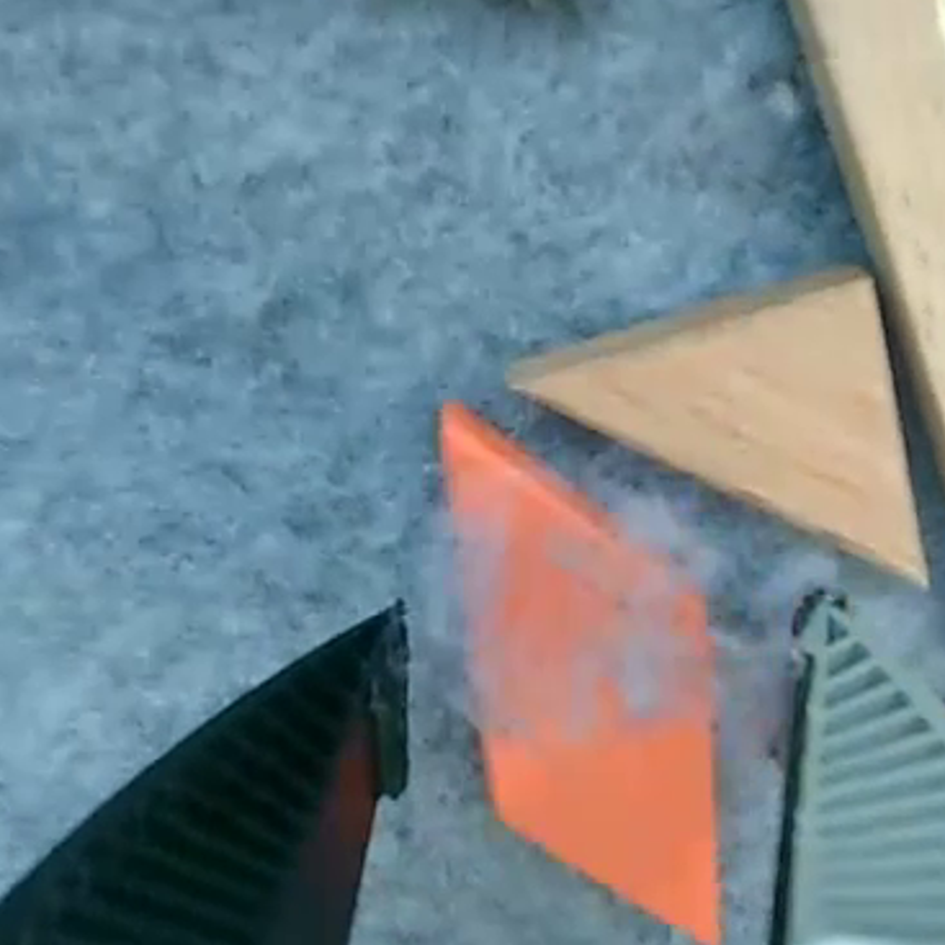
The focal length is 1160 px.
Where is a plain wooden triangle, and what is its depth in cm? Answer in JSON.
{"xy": [766, 405], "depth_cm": 10.8}
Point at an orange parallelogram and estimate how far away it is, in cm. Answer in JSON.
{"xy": [585, 673], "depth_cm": 11.6}
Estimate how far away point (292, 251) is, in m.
0.110
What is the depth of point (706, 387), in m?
0.107
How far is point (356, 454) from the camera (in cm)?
11.9
